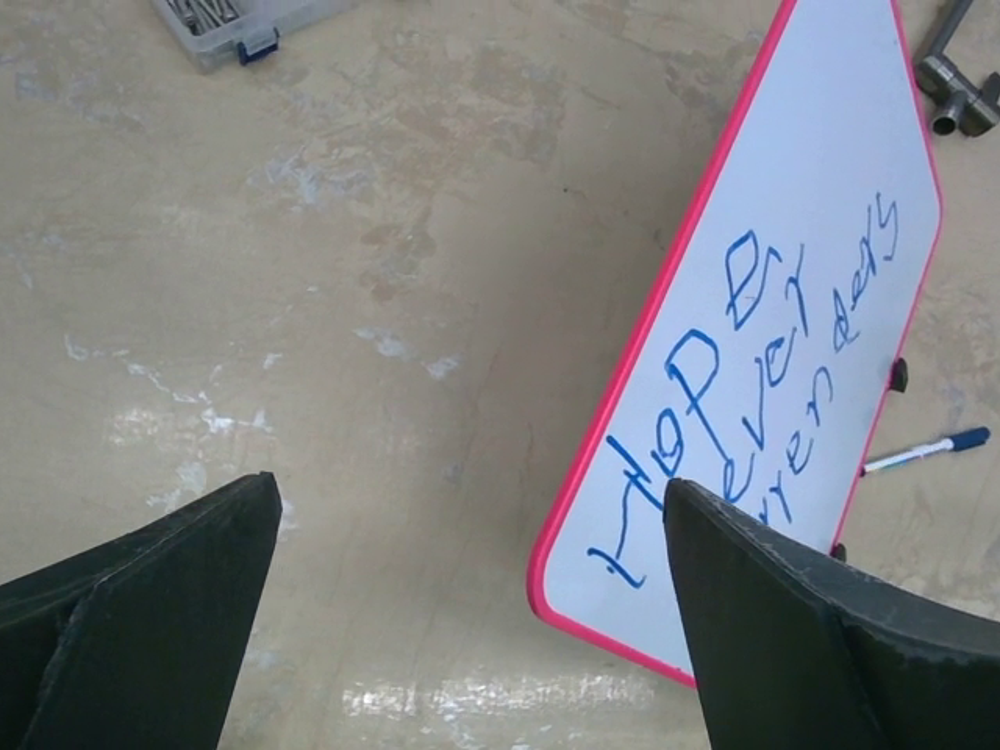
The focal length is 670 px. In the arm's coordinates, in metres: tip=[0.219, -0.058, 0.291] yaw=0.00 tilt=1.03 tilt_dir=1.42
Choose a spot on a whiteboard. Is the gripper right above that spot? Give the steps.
Whiteboard: at (739, 407)
Going straight down, the gripper lands at: (371, 494)
Offset right in the image ~ 0.175 m
Offset up in the image ~ 0.045 m
Image right, in the arm's axes = (cos(yaw), sin(yaw)) = (cos(0.00), sin(0.00)) = (1.000, 0.000)
Image up, in the arm's axes = (-sin(yaw), cos(yaw)) = (0.000, 1.000)
Move = offset right * image right + offset up * image up = 0.175 * (1.000, 0.000) + 0.045 * (0.000, 1.000) = (0.175, 0.045) m
Goal = tip + move = (0.219, -0.058) + (0.175, 0.045) = (0.394, -0.013) m
Distance to move = sqrt(0.175**2 + 0.045**2) = 0.181 m
Lined up (within 0.02 m)? 0.181 >= 0.02, so no
